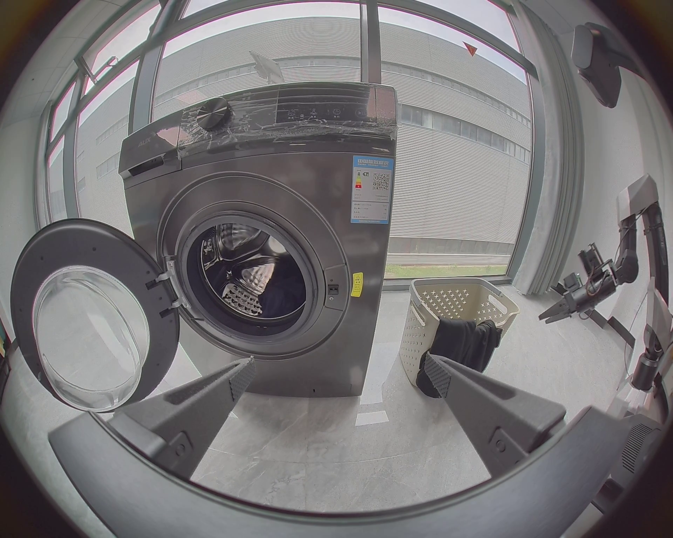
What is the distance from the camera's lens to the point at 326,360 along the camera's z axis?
1.486 ft

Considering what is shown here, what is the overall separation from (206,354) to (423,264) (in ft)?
4.379

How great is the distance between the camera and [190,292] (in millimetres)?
359

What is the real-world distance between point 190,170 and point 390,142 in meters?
0.344

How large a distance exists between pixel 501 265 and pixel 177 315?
7.016 feet

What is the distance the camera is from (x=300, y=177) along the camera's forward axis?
265mm

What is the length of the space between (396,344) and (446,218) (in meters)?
0.900

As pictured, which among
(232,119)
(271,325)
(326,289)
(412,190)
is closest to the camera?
(232,119)

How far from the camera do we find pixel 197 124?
20.7cm

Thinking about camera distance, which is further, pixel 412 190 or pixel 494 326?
pixel 412 190

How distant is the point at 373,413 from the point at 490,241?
1.503 metres

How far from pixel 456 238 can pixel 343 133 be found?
1280mm

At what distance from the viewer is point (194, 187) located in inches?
10.28

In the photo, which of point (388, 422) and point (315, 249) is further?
point (388, 422)

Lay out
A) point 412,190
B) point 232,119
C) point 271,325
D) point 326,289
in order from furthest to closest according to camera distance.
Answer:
point 412,190, point 271,325, point 326,289, point 232,119

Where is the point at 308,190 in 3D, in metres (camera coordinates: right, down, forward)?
(-0.044, -0.126, 0.275)

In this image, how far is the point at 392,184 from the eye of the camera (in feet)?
0.901

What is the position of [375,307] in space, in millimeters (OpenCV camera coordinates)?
(84, 83, 380)

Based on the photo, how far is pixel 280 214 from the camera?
0.977ft

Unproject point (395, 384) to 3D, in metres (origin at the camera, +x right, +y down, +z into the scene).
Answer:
(0.228, 0.444, 0.605)

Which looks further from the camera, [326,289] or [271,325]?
[271,325]

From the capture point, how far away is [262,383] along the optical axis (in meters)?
0.509

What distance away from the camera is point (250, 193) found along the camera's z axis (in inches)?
11.00
